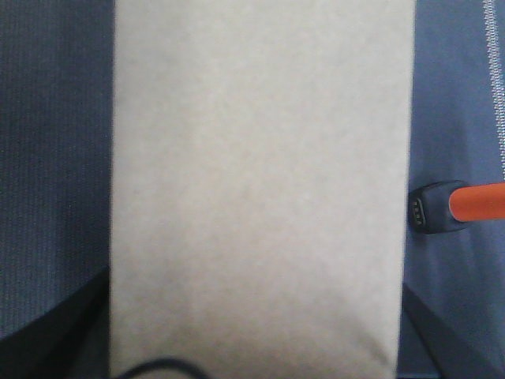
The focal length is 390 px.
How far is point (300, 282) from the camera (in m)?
0.072
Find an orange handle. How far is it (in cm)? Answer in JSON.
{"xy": [474, 203], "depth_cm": 32.9}
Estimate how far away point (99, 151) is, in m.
0.222
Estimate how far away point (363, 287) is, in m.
0.073
